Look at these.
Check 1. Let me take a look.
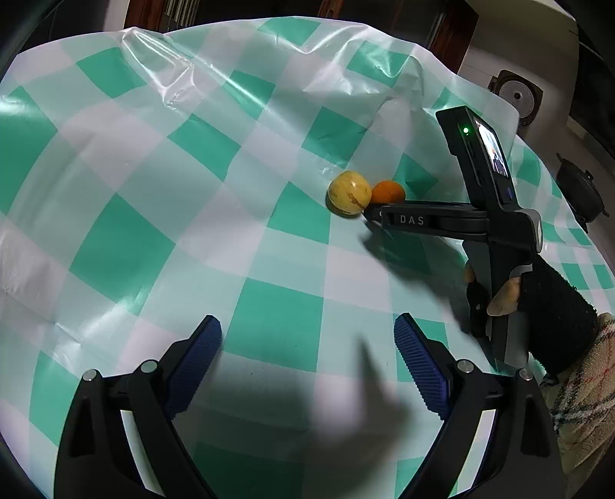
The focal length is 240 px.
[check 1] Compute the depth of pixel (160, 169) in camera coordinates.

12.0cm.

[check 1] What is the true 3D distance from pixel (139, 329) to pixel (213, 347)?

5.3cm.

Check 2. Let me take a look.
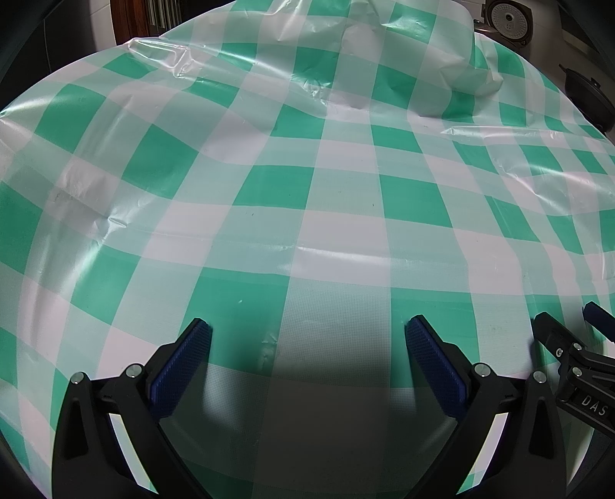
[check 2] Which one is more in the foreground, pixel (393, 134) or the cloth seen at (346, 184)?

The cloth seen at (346, 184).

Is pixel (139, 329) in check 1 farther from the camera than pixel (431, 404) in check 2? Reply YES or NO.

YES.

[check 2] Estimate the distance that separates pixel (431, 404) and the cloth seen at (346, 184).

16.3cm.

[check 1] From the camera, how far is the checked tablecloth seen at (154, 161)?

11.6cm.

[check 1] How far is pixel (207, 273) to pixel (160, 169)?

7.6cm.

